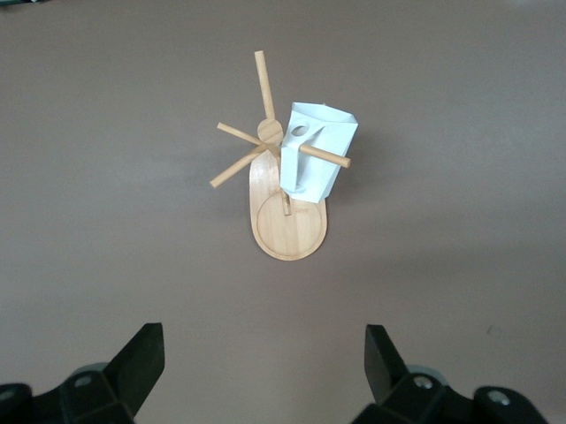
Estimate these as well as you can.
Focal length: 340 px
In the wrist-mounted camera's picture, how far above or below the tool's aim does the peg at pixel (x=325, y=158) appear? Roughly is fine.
Up 104 millimeters
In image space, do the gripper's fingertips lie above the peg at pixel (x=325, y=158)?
No
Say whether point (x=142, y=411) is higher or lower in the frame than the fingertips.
Lower
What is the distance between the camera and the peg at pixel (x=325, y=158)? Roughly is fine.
351 millimeters
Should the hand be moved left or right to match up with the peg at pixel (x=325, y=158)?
Right
